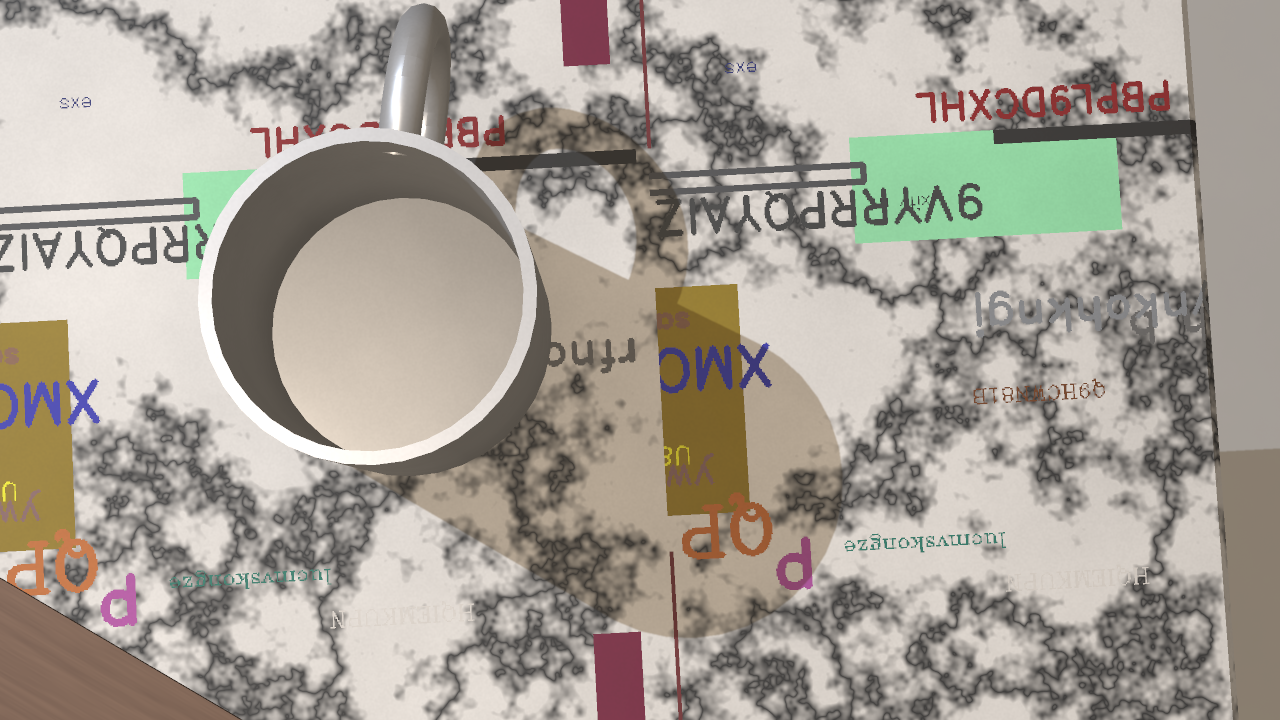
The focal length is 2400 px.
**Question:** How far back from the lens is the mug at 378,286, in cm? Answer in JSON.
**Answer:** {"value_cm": 61.4}

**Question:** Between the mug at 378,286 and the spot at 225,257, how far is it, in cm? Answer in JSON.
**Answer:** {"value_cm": 8.3}

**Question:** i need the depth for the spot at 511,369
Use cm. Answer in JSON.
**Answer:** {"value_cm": 52.4}

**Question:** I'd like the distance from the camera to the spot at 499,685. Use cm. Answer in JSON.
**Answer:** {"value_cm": 61.0}

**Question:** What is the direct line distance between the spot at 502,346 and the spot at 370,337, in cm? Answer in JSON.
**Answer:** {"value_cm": 3.4}

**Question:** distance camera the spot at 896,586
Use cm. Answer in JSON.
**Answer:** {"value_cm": 61.3}

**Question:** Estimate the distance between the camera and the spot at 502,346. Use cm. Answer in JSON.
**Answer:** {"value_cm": 61.3}

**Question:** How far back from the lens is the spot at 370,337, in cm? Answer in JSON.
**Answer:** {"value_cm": 61.3}

